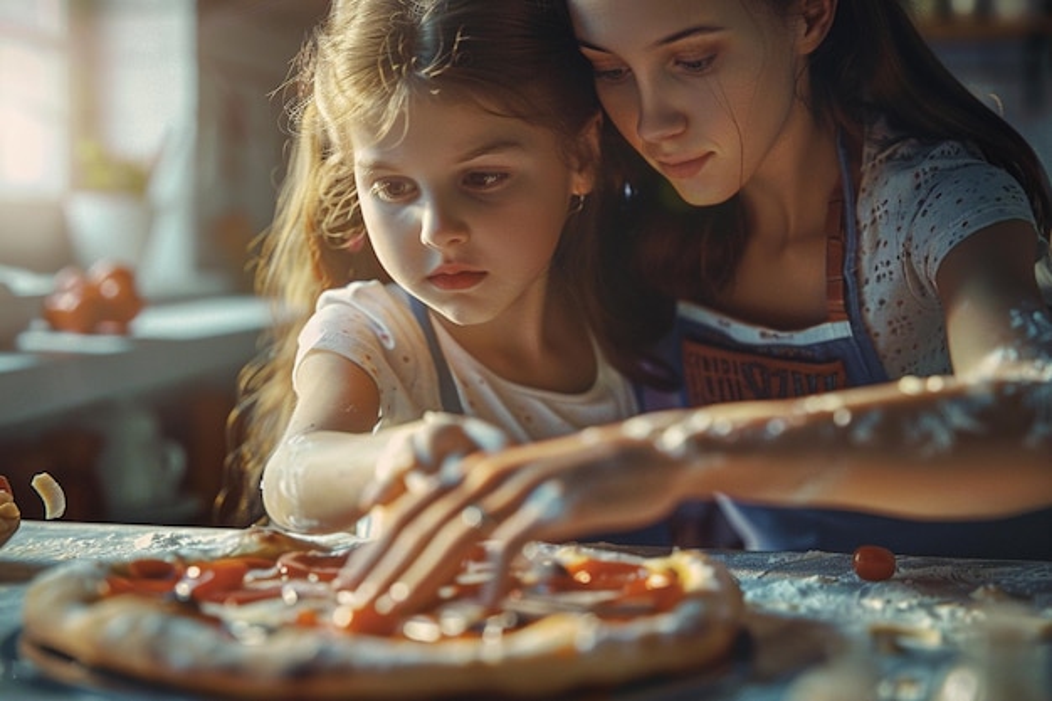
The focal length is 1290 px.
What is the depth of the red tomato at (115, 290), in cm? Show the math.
Endpoints: (108, 260), (125, 327)
Actual size ~ 10.5 cm
Size in the image = sqrt((125 - 108)**2 + (327 - 260)**2) = 69 px
Depth = focal length * actual size / size in the image = 1290 * 10.5 / 69 = 196.3 cm
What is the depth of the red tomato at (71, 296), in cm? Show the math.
Endpoints: (71, 267), (72, 332)
Actual size ~ 9.7 cm
Size in the image = sqrt((72 - 71)**2 + (332 - 267)**2) = 65 px
Depth = focal length * actual size / size in the image = 1290 * 9.7 / 65 = 192.5 cm
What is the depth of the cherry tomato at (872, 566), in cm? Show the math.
Endpoints: (852, 563), (896, 563)
Actual size ~ 2.8 cm
Size in the image = 896 - 852 = 44 px
Depth = focal length * actual size / size in the image = 1290 * 2.8 / 44 = 82.1 cm
